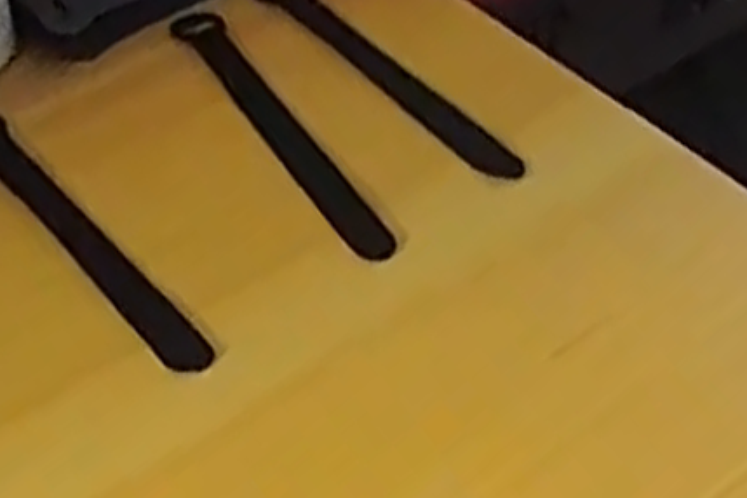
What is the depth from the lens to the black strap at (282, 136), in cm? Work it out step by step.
Opposite edges: (186, 15), (388, 258)
Real size across the view ≈ 14.7 cm
Size in the image = √((388 − 186)² + (258 − 15)²) = 316 px
Focal length ≈ 1240 px
Depth = focal length × real size ÷ size in the image = 1240 × 14.7 ÷ 316 = 57.7 cm
